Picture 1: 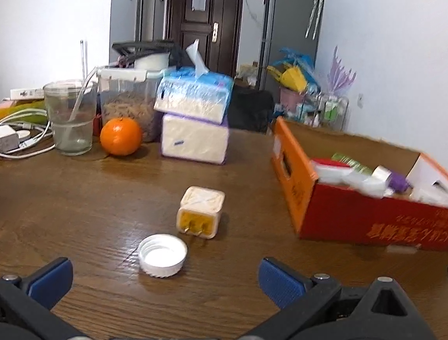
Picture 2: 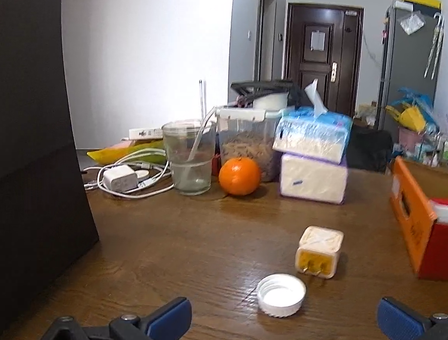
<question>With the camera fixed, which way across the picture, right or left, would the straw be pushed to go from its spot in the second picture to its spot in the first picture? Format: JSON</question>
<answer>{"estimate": "left"}</answer>
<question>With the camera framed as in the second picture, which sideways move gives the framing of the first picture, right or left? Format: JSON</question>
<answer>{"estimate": "right"}</answer>
